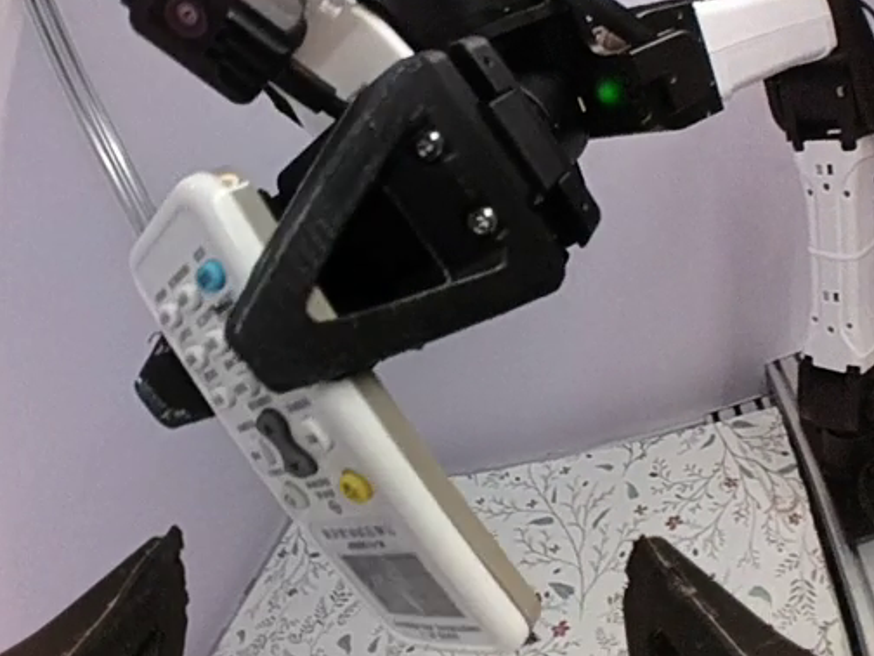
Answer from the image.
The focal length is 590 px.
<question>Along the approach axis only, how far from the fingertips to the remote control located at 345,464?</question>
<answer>2.6 centimetres</answer>
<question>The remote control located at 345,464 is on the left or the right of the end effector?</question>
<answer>left</answer>
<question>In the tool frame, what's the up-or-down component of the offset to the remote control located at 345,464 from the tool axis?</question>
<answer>up: 0.2 centimetres</answer>
